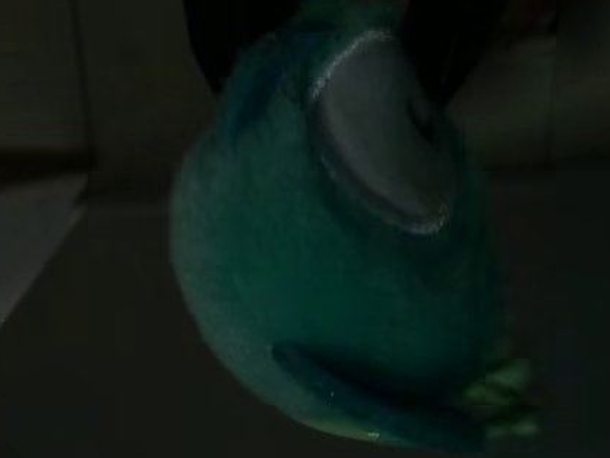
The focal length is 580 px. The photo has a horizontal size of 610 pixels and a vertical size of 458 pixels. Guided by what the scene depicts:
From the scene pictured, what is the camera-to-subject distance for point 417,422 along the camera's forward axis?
7.4 cm

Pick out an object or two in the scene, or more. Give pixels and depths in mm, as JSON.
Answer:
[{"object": "green plush toy", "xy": [341, 287], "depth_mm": 72}]

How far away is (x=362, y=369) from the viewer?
0.073 m

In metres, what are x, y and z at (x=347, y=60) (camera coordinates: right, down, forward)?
(0.005, -0.020, 0.070)

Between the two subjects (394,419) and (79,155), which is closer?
(394,419)

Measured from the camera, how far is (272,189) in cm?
7.2

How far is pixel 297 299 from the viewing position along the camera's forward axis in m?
0.074

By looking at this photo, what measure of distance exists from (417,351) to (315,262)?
18 millimetres

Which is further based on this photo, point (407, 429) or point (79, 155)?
point (79, 155)

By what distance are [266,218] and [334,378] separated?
0.022m

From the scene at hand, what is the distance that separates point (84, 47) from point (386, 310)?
635mm

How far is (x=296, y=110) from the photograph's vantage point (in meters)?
0.071

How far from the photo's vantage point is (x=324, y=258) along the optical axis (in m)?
0.071

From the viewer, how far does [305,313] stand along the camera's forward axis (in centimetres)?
7.4

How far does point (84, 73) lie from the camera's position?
24.69 inches

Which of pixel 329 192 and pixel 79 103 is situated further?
pixel 79 103

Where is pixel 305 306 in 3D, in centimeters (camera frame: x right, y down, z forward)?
(0.0, 1.0, 7.4)
